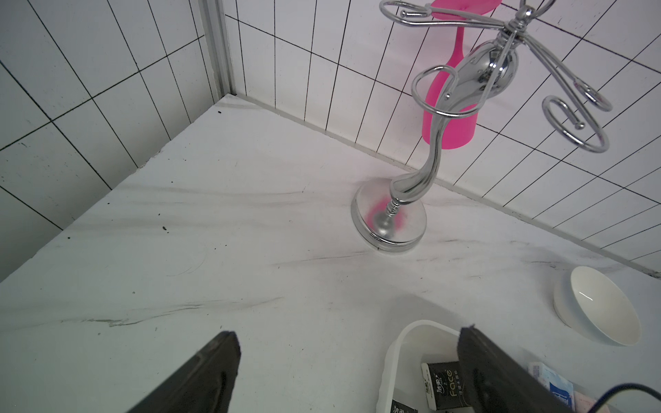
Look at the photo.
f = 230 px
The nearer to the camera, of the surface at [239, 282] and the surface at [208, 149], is the surface at [239, 282].
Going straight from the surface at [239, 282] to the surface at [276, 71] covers 41.1 centimeters.
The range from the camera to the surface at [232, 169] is 42.6 centimeters.
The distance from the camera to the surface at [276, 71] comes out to 49.8 centimeters.
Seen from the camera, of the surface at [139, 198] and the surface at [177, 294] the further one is the surface at [139, 198].
